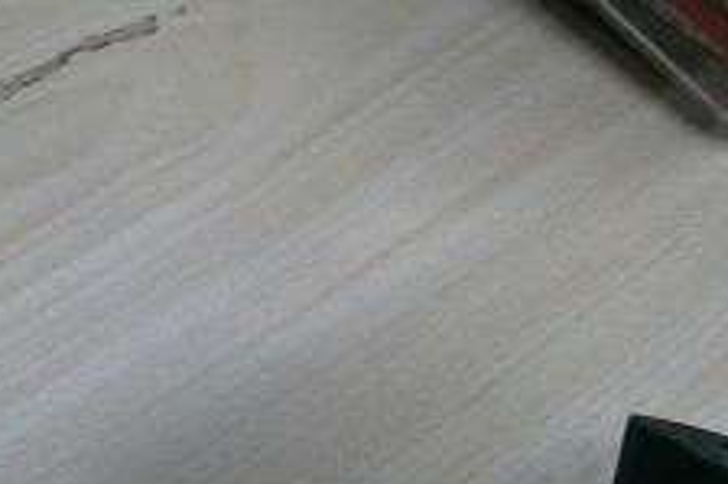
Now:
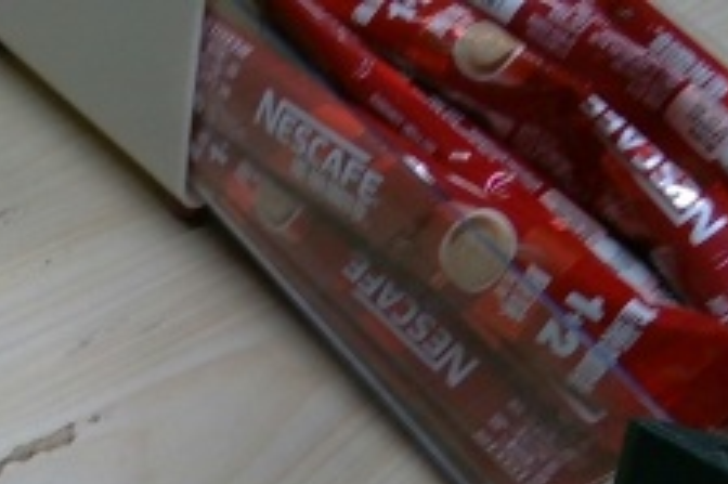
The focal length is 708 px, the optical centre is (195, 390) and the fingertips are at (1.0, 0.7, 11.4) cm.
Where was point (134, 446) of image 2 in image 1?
[230, 37]
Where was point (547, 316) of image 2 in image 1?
out of view
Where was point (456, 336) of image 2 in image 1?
out of view
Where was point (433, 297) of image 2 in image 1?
out of view
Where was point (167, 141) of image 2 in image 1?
out of view
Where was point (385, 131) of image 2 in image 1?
out of view
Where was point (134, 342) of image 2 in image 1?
out of view
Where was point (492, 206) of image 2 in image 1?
out of view
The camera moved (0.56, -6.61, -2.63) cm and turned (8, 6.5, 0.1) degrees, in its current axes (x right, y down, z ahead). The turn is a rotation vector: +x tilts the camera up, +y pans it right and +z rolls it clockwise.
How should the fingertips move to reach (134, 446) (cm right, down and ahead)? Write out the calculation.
In image 1: (230, 37)
Lens distortion: small
With the camera's turn undone = (230, 37) rotated by (-8, -6.5, -0.1) degrees = (149, 153)
Shift in y = 153 - 446 = -293 px
Pixels from centre = 153 - 390 = -237 px
Depth = (focal length × move down - pixels from centre × move ahead) / shift = (708 × (-6.61) - (-237) × (-2.63)) / (-293) = (-4679.88 - 623.31) / (-293) = -5303.19 / (-293) = 18.1 cm
Right of the camera = (x - centre x) × depth / focal length = (134 - 195) × 18.1 / 708 = -1.6 cm
Down from the camera = (y - centre y) × depth / focal length = (446 - 390) × 18.1 / 708 = 1.4 cm
Offset = (right, down, depth) - fingertips = (-1.6, 1.4, 18.1) - (1.0, 0.7, 11.4) = (-2.6, 0.7, 6.7) cm
Between the fingers? no
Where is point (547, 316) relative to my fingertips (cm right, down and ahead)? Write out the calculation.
In image 1: out of view, so can't triangulate
Depth ≈ 13.3 cm
Right of the camera = (x - centre x) × depth / focal length = (547 - 195) × 13.3 / 708 = 6.6 cm
Down from the camera = (y - centre y) × depth / focal length = (316 - 390) × 13.3 / 708 = -1.4 cm
Offset = (right, down, depth) - fingertips = (6.6, -1.4, 13.3) - (1.0, 0.7, 11.4) = (5.6, -2.1, 1.9) cm
Between the fingers? no
